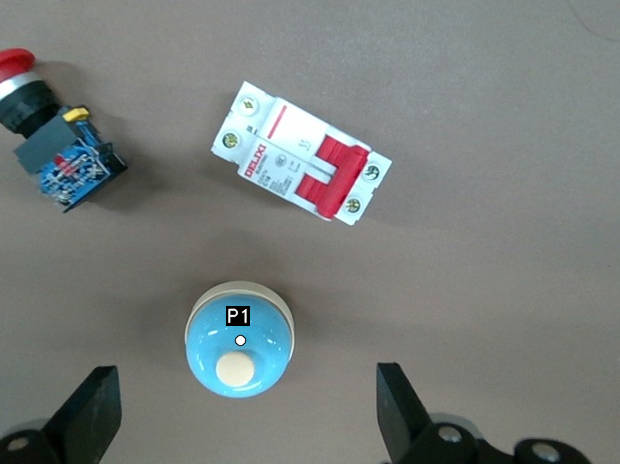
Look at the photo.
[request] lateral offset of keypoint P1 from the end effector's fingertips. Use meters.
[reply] left: 0.007 m
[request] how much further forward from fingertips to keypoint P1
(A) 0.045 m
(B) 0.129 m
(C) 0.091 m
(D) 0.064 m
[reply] D
